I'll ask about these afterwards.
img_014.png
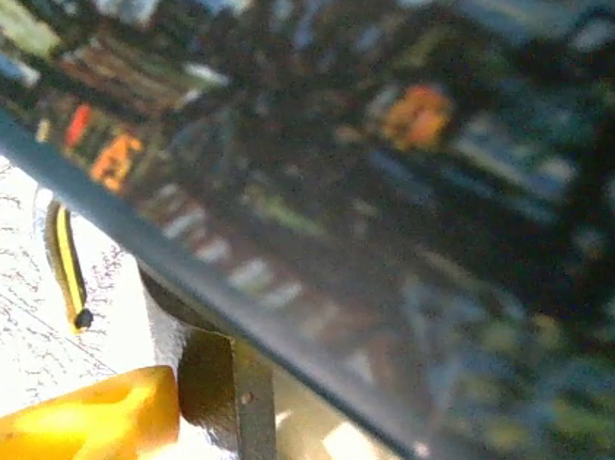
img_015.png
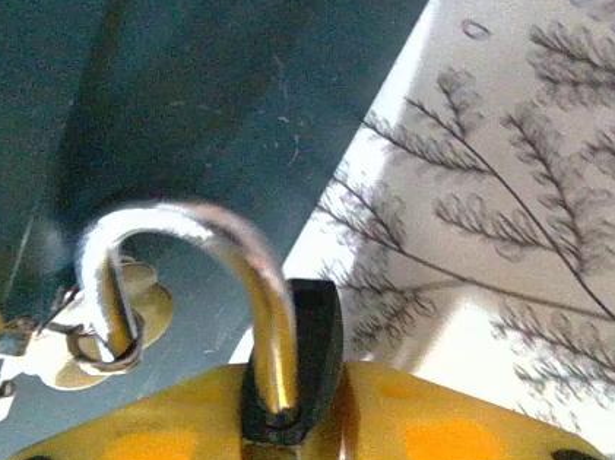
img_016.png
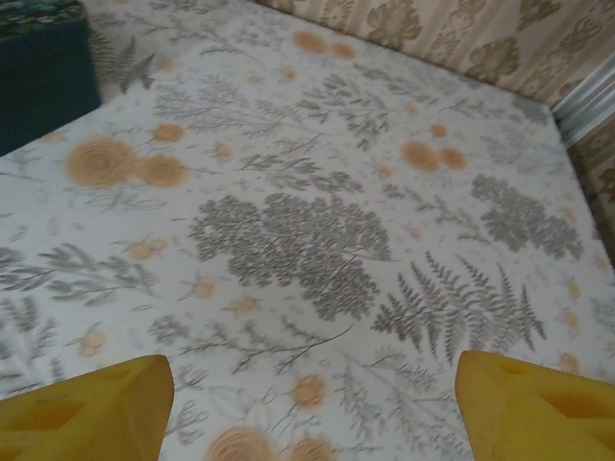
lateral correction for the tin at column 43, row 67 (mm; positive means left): 167
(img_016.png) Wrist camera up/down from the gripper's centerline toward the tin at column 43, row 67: up
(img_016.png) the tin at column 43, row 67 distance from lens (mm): 233
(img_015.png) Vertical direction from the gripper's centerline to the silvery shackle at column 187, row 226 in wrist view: up
